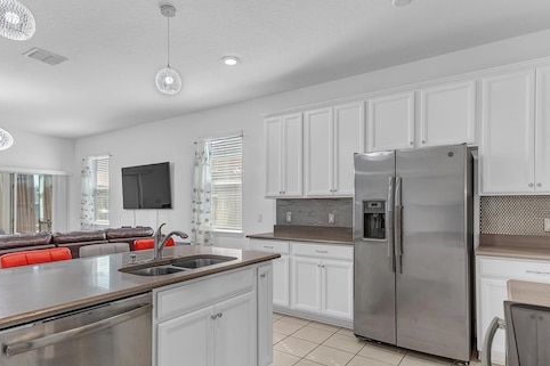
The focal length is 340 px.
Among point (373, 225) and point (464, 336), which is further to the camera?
point (373, 225)

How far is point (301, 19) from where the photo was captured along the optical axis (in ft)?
9.67

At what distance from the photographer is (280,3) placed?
2722 millimetres

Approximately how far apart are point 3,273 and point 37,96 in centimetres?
402

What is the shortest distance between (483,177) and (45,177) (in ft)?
27.5

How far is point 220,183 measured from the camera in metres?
5.31

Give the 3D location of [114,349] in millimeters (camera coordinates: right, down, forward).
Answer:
(-716, 745, 1443)

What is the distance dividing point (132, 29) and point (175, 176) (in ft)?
10.4

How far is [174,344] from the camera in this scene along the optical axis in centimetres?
170

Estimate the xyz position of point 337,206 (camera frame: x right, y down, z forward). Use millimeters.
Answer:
(747, 299, 4115)

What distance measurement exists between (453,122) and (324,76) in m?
1.62

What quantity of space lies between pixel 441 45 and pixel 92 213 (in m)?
7.07

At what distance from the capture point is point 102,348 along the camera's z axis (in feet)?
4.58

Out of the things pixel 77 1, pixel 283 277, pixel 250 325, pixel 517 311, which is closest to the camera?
pixel 517 311

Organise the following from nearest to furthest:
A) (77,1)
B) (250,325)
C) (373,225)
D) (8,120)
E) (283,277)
(250,325) → (77,1) → (373,225) → (283,277) → (8,120)

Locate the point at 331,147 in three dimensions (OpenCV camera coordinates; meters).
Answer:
(0.63, -0.39, 3.86)

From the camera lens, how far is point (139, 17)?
2.86 meters

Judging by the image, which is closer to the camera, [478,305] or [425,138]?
[478,305]

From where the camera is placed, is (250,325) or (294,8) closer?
(250,325)

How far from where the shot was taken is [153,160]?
247 inches

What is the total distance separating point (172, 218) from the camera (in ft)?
19.4

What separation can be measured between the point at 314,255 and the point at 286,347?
0.98m

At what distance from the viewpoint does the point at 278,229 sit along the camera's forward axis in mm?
4518
